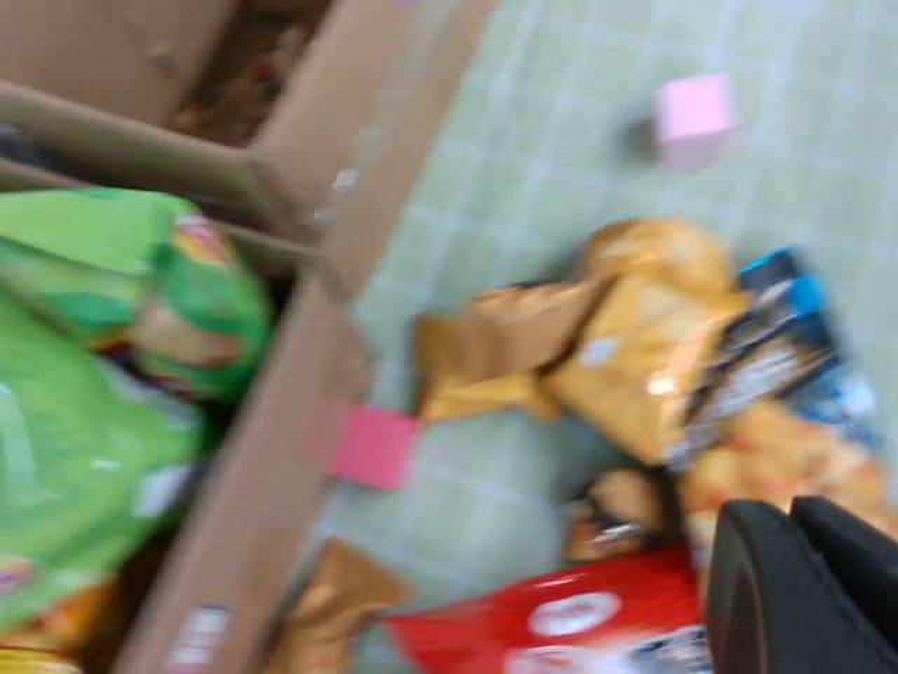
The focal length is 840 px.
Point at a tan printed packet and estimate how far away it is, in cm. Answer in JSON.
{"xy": [632, 375], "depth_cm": 44.6}
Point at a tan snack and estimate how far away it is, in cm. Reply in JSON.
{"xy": [671, 245], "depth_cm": 48.9}
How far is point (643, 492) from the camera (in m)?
0.449
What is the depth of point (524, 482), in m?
0.502
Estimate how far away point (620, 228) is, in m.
0.505
